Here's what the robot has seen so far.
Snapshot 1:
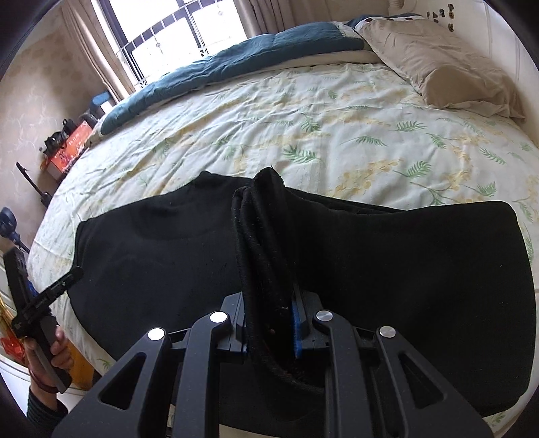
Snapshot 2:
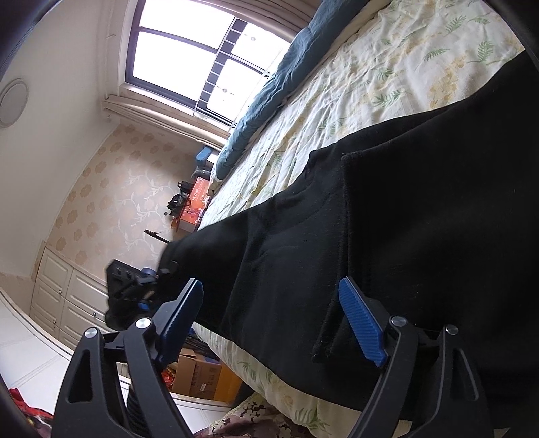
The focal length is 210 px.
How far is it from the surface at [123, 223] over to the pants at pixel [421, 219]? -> That's roughly 259.9 centimetres.
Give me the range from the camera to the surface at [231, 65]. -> Estimated at 145.3 centimetres.
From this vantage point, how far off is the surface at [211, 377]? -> 153.2 centimetres.
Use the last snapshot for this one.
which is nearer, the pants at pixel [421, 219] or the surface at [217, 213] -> the pants at pixel [421, 219]
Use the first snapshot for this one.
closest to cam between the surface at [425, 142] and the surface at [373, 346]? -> Closer: the surface at [373, 346]
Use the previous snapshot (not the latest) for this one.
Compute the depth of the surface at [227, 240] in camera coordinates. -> That's 18.8 centimetres.
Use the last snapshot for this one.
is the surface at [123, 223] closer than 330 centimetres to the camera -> Yes
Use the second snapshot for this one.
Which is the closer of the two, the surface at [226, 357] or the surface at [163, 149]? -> The surface at [226, 357] is nearer.
